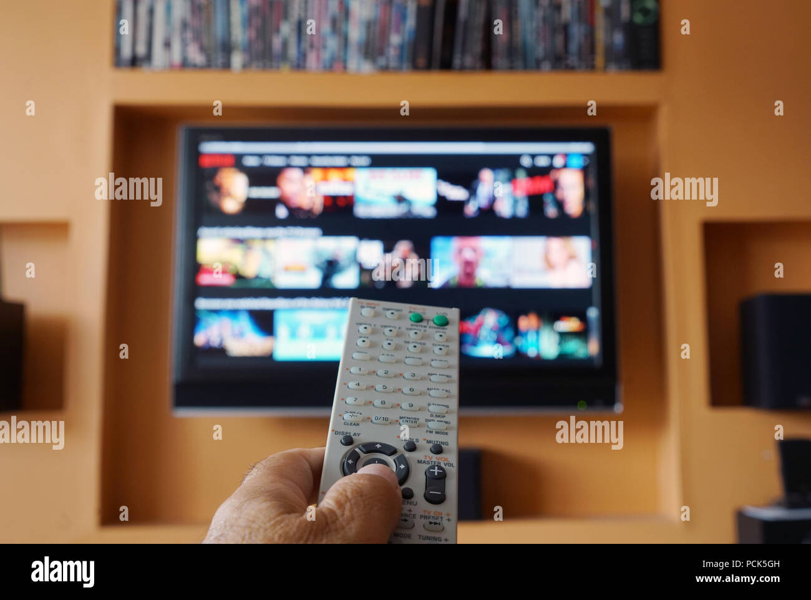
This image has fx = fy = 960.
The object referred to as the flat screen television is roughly 0.9 m long.
